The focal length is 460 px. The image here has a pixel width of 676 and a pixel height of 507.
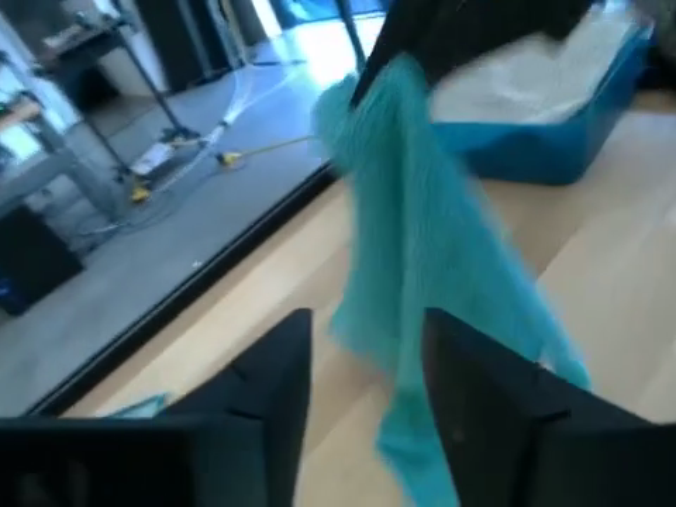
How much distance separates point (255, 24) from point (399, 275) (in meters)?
4.675

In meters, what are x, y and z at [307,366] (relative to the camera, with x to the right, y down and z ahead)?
(-0.006, 0.024, 0.095)

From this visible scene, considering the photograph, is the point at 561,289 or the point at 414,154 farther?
the point at 561,289

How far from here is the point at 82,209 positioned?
303.1 centimetres

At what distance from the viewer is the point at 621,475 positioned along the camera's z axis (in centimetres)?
4.3

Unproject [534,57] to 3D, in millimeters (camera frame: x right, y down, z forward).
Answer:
(201, -202, 472)

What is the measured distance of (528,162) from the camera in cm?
41.3

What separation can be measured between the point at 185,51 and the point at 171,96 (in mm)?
464

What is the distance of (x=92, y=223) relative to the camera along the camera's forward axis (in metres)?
2.911

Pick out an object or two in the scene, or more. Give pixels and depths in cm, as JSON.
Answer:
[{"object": "towel", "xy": [426, 268], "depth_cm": 16.6}]

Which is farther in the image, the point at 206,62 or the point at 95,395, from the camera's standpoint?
the point at 206,62

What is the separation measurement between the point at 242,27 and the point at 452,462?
4.757 meters

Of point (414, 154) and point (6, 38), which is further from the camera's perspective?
point (6, 38)

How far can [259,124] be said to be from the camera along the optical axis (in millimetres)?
3195

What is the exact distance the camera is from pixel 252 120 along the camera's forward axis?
10.813ft

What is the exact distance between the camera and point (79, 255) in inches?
106.34

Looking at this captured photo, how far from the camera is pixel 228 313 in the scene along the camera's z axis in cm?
45.6

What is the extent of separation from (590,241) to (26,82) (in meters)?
3.545
